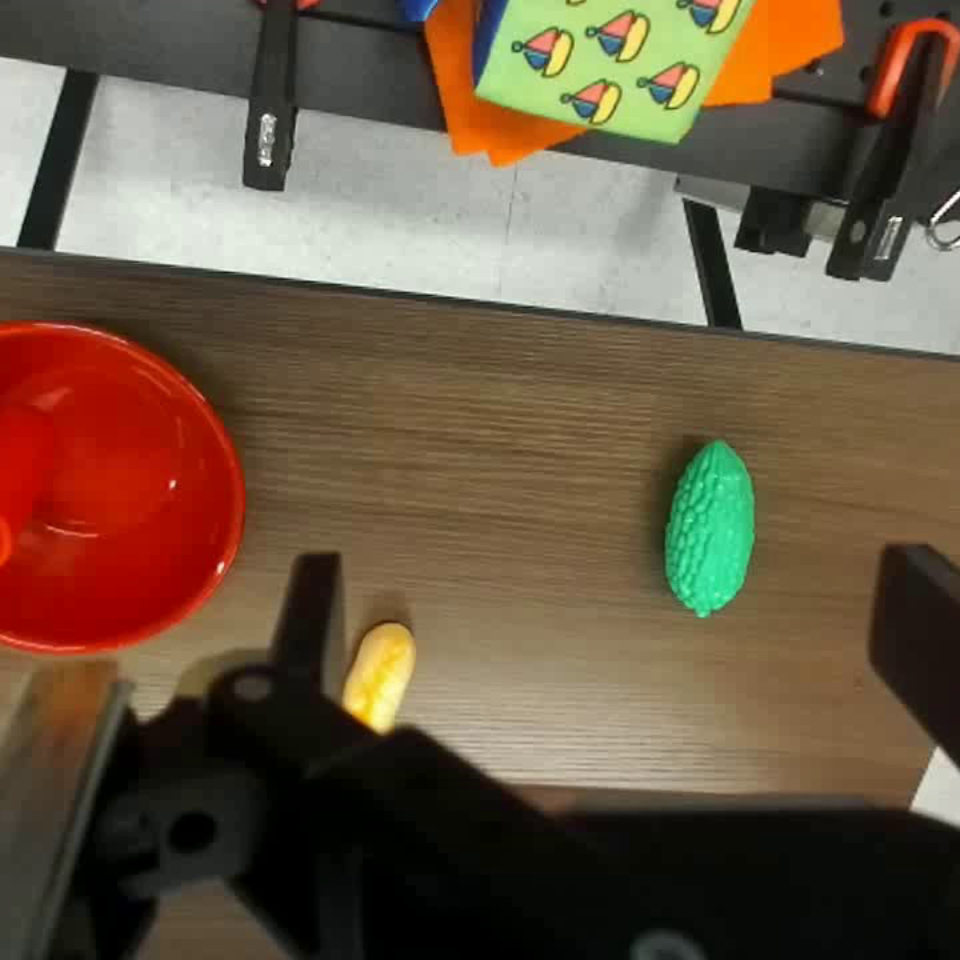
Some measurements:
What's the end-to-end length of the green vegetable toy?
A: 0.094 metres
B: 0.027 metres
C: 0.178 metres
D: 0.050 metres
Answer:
A
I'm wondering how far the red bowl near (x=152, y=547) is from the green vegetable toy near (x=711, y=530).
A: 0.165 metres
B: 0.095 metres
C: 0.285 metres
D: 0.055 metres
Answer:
C
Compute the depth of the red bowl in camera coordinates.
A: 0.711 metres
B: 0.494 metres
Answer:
B
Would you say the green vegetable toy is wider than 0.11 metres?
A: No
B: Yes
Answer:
A
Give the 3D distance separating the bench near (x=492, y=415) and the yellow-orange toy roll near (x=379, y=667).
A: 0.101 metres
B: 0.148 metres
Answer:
B
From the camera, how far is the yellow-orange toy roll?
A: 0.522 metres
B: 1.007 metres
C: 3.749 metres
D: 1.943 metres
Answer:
A
